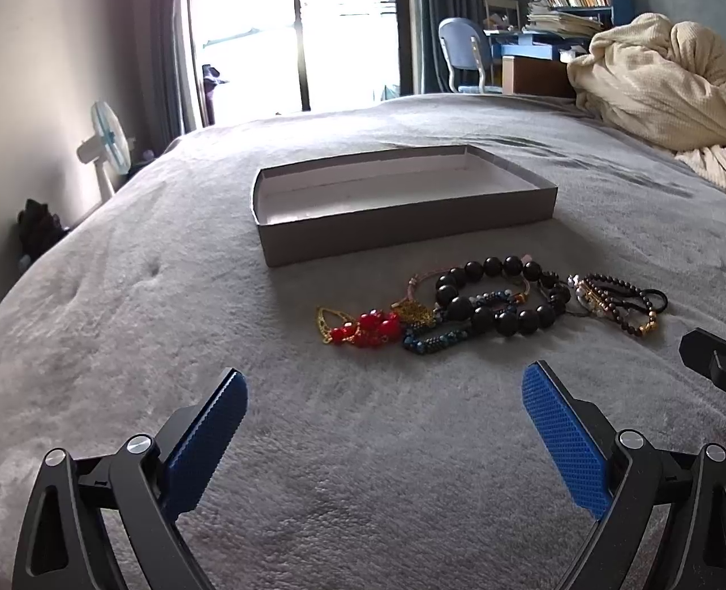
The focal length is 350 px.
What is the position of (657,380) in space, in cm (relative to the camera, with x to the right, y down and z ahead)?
(15.9, 5.0, 13.5)

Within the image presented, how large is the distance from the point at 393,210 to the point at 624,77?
1.102m

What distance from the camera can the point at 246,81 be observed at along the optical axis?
95.00 inches

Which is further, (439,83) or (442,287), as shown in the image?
(439,83)

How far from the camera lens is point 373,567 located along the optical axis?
8.8cm

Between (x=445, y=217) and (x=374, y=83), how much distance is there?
266.1 centimetres

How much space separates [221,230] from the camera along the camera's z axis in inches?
13.63

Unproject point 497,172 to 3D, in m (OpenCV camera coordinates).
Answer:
(0.170, -0.155, 0.403)

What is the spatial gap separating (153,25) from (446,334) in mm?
2736

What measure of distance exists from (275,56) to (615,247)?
9.583 feet

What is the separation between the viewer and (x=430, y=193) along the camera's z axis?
0.385m

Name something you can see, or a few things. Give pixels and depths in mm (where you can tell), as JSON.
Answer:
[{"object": "gray bed cover", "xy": [386, 494], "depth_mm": 112}, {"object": "jewelry", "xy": [491, 304]}]

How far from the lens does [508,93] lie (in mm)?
1103

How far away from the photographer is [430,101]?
0.993 m

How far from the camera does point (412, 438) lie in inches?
5.27

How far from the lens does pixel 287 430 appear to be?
0.468 ft

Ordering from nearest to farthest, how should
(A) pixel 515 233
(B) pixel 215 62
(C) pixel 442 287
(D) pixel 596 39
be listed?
(C) pixel 442 287, (A) pixel 515 233, (D) pixel 596 39, (B) pixel 215 62

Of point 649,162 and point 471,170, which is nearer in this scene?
point 471,170
